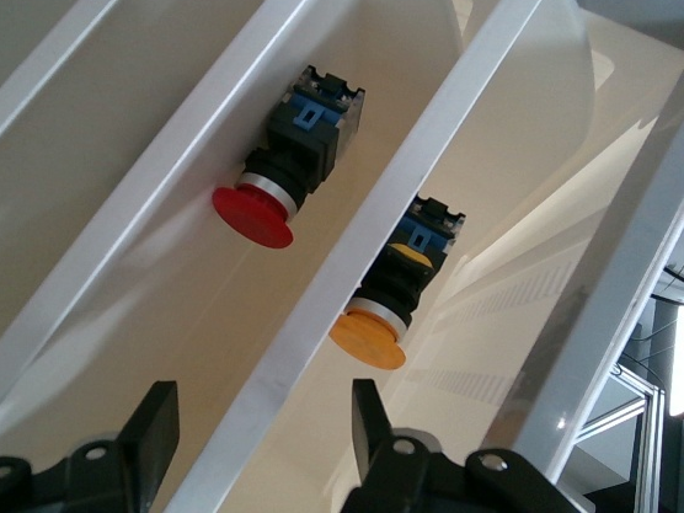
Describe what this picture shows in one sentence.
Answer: Two push-button switches, one with a red cap and one with an orange cap, lie in separate compartments of a pale container, with black gripper fingers at the bottom edge.
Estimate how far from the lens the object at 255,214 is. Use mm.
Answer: 193
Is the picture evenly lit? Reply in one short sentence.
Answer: No, some areas are bright while others are in shadow.
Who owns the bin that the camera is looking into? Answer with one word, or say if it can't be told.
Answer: Unknown
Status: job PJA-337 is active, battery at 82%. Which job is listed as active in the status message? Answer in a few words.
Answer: Job PJA-337
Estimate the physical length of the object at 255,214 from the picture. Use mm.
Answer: 37
